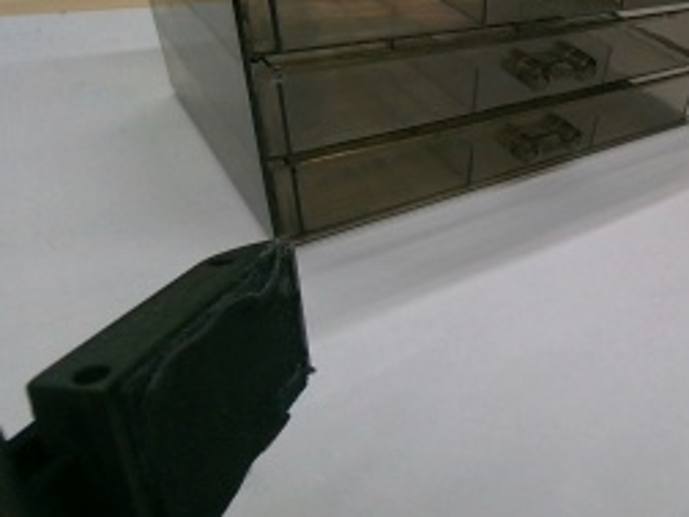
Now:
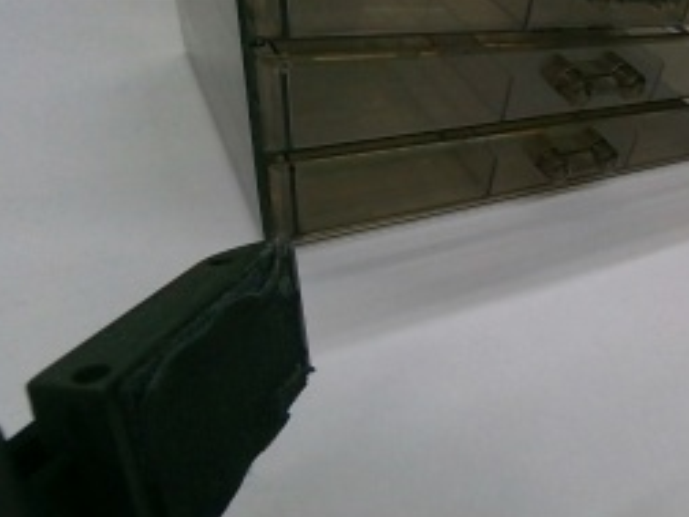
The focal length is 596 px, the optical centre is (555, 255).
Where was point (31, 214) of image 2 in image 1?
[61, 244]
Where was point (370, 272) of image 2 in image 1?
[372, 259]
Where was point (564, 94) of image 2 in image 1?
[525, 81]
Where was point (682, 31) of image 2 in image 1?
[622, 16]
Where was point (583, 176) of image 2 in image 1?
[552, 158]
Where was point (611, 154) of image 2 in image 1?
[575, 134]
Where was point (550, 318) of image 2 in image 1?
[539, 280]
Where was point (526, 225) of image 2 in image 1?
[506, 206]
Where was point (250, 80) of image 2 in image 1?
[251, 93]
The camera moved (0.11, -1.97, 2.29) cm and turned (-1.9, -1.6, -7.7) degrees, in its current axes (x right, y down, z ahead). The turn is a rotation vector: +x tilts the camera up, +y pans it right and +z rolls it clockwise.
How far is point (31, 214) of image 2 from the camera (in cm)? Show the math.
Match in image 1: (61, 244)
Lens distortion: small
Corrected for the turn = (61, 244) rotated by (1.9, 1.6, 7.7) degrees = (94, 161)
Disparity in x = 94 - 31 = 63 px
Pixels from centre = 94 - 555 = -461 px
Depth = (focal length * move right - pixels from centre * move ahead) / disparity = (596 * 0.11 - (-461) * 2.29) / 63 = (65.56 - (-1055.69)) / 63 = 1121.25 / 63 = 17.8 cm
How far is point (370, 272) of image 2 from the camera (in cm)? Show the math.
Match in image 1: (372, 259)
Lens distortion: small
Corrected for the turn = (372, 259) rotated by (1.9, 1.6, 7.7) degrees = (392, 216)
Disparity in y = 216 - 272 = -56 px
Pixels from centre = 216 - 255 = -39 px
Depth = (focal length * move down - pixels from centre * move ahead) / disparity = (596 * (-1.97) - (-39) * 2.29) / (-56) = (-1174.12 - (-89.31)) / (-56) = -1084.81 / (-56) = 19.4 cm
